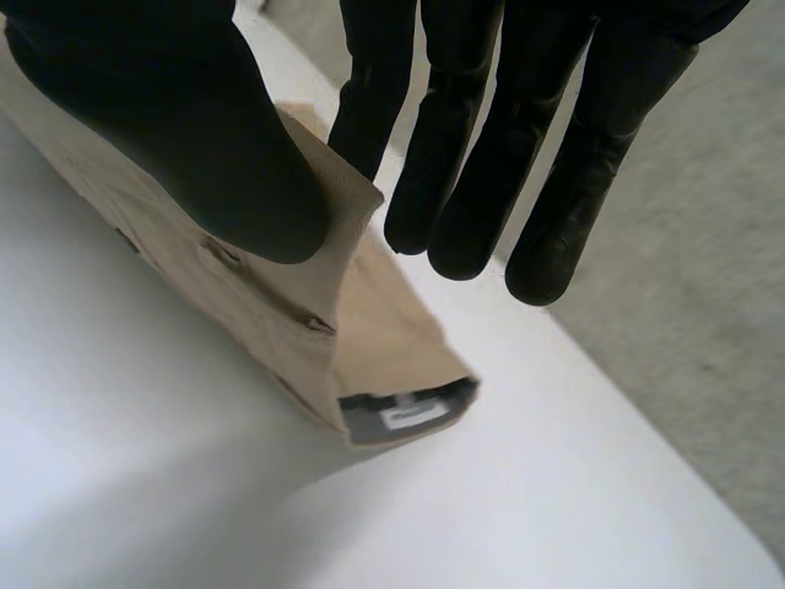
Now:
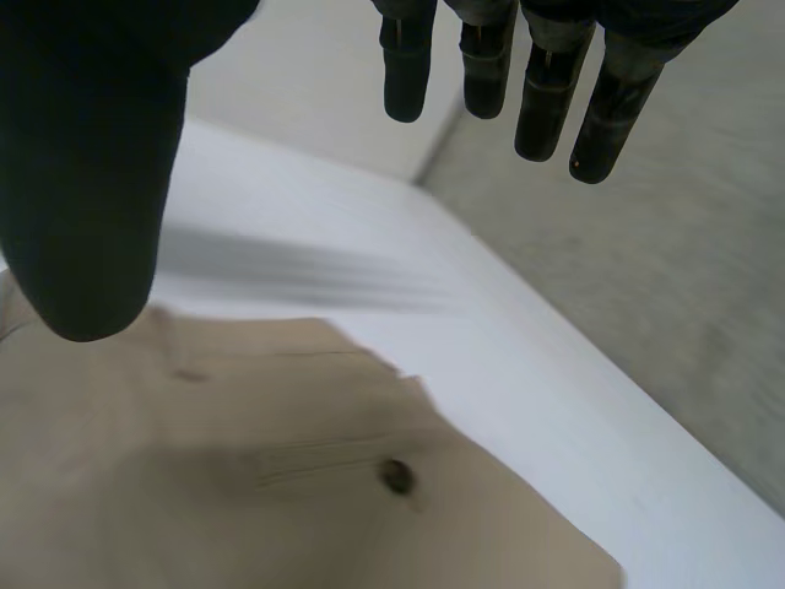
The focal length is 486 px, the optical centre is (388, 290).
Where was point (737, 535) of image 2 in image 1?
[491, 303]
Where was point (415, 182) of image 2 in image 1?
[261, 10]
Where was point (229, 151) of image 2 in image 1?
out of view
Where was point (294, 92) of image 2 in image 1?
out of view
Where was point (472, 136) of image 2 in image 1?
out of view
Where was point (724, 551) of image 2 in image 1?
[475, 310]
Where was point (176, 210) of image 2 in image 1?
out of view
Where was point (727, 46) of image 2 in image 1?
out of view
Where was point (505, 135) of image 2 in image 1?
out of view
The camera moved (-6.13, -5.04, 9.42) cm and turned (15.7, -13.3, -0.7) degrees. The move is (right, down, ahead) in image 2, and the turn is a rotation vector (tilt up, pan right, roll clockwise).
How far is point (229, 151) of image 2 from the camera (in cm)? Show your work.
Match in image 1: out of view, so can't triangulate
Depth ≈ 66.0 cm
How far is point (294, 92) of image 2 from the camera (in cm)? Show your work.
Match in image 1: out of view, so can't triangulate
Depth ≈ 74.9 cm
